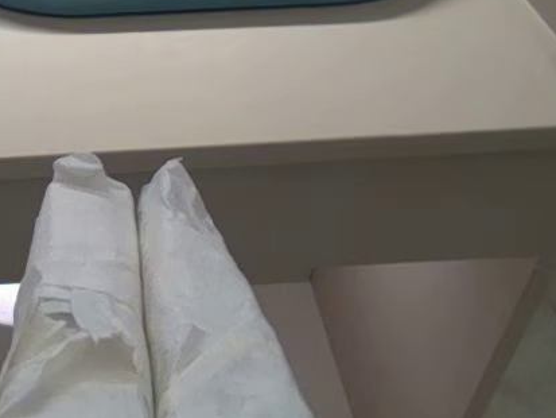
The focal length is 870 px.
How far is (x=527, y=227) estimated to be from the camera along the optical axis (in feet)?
1.840

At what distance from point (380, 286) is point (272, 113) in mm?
405

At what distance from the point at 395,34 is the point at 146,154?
183 millimetres

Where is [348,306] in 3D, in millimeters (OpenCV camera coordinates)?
(65, 101, 947)

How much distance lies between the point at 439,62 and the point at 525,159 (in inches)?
2.81

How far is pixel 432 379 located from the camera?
74.6 centimetres

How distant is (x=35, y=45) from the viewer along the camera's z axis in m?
0.509

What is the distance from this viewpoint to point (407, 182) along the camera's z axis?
1.667ft

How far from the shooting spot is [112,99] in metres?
0.478

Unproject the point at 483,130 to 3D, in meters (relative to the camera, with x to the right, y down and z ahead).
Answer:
(0.100, -0.039, 0.493)

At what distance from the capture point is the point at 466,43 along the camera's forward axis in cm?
55.2

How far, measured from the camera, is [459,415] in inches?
27.63

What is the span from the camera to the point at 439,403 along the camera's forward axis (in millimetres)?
737

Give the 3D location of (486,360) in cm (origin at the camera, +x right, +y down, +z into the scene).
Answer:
(13.8, 10.6, 65.9)

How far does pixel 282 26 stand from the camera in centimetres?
54.9
